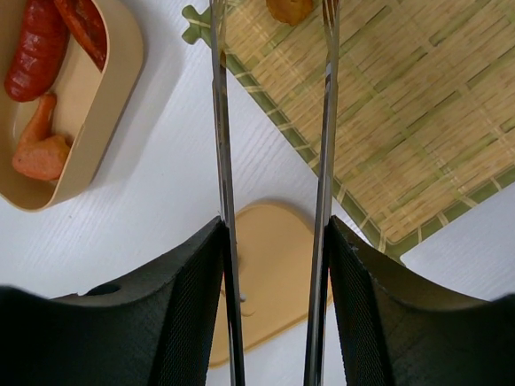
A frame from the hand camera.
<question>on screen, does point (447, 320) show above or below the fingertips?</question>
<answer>below</answer>
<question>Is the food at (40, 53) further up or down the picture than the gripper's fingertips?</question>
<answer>up</answer>
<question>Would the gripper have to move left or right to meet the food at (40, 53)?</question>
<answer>left</answer>
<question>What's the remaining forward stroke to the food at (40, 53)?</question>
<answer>0.161 meters</answer>
